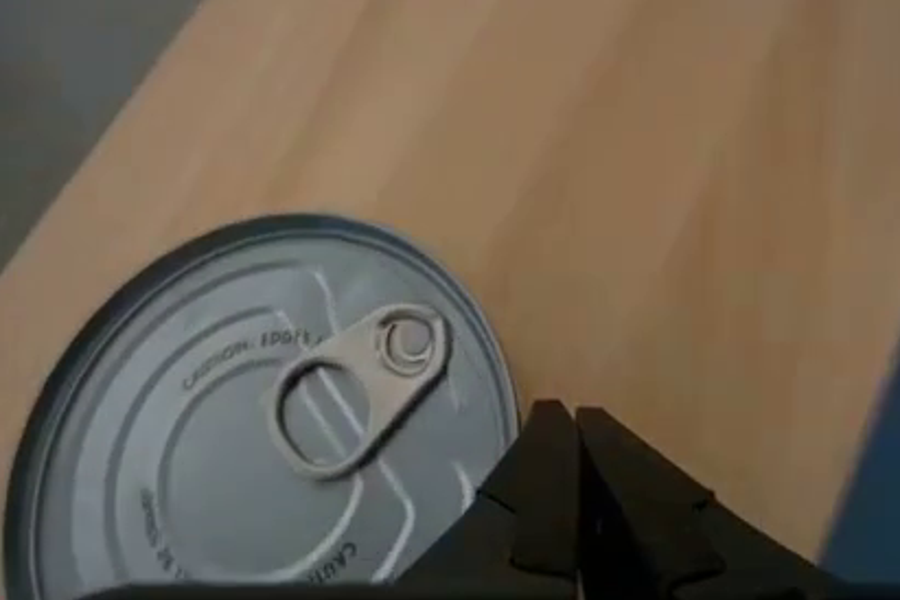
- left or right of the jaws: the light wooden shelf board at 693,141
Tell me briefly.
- Looks like right.
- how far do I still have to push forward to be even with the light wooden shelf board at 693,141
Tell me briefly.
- Looks like 0.058 m.
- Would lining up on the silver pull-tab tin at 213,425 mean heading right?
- no
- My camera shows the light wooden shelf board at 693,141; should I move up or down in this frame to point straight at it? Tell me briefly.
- Up, toward the light wooden shelf board at 693,141.
